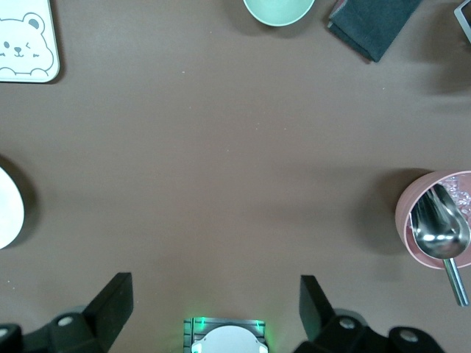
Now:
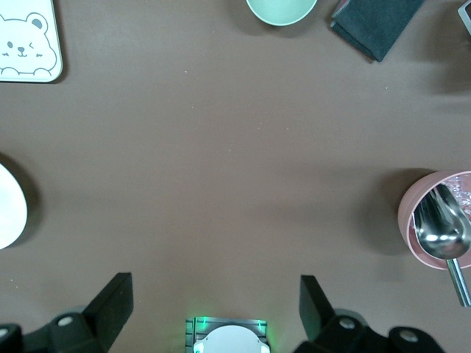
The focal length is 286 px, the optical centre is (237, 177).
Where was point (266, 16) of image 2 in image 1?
[264, 17]
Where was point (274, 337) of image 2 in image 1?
[273, 337]
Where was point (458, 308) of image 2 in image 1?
[455, 307]
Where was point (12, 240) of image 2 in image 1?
[9, 241]
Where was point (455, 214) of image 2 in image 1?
[452, 214]
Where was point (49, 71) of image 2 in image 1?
[46, 71]
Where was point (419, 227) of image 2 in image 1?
[416, 227]
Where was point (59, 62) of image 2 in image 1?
[56, 63]
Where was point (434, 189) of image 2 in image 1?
[431, 189]
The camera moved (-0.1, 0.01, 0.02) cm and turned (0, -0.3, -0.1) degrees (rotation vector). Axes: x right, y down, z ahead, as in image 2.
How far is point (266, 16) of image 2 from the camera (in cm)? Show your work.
Match in image 1: (264, 17)
Lens distortion: small
With the camera's turn undone = (264, 17) rotated by (0, 0.3, 0.1) degrees = (266, 17)
Parallax in y = 17 - 16 = 1 px, too small to triangulate
Depth by eye ≈ 46.0 cm
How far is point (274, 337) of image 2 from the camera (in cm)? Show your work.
Match in image 1: (273, 337)
Lens distortion: small
With the camera's turn undone = (273, 337) rotated by (0, 0.3, 0.1) degrees = (274, 337)
Parallax in x = 274 - 274 = 0 px, too small to triangulate
Depth by eye ≈ 68.5 cm
